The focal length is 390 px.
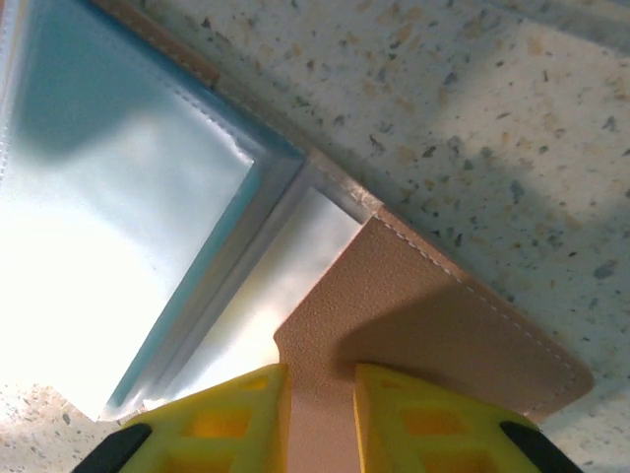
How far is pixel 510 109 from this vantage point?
2.77 inches

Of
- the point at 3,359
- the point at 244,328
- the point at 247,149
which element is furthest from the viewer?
the point at 3,359

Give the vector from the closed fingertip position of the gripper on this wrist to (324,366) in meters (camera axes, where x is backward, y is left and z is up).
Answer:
(-0.002, -0.001, 0.004)

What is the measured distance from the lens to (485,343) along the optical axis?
82mm

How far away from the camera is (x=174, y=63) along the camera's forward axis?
7.7cm

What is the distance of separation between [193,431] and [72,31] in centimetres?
8.0

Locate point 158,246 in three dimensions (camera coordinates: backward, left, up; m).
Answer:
(-0.085, 0.035, -0.001)

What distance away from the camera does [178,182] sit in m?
0.078

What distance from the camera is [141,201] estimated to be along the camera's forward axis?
82 millimetres

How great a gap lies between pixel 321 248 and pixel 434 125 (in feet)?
0.113

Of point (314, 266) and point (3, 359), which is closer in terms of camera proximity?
point (314, 266)

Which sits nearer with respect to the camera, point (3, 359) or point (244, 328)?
point (244, 328)

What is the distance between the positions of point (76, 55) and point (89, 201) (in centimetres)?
3.0

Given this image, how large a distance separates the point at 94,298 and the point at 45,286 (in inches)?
0.64

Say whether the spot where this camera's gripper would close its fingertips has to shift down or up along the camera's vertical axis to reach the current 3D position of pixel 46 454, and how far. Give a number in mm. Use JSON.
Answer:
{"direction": "down", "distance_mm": 53}

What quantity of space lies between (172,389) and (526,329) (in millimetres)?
99

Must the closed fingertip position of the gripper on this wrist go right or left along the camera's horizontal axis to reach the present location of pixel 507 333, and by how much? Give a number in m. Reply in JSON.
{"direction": "right", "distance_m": 0.039}

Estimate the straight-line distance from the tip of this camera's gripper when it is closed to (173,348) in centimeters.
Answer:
4.1

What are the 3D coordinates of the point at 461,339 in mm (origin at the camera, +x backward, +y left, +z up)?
(-83, -31, -21)

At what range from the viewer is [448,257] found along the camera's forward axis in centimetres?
7.9

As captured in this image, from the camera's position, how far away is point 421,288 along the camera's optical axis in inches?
3.20

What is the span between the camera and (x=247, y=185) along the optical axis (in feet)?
0.248

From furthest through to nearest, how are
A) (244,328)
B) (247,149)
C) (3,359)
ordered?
(3,359)
(244,328)
(247,149)

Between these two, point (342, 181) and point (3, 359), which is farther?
point (3, 359)

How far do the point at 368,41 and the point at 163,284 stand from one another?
0.067 meters

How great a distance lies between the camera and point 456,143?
0.075 meters

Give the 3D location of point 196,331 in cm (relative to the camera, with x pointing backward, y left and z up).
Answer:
(-10.3, 3.2, -2.4)
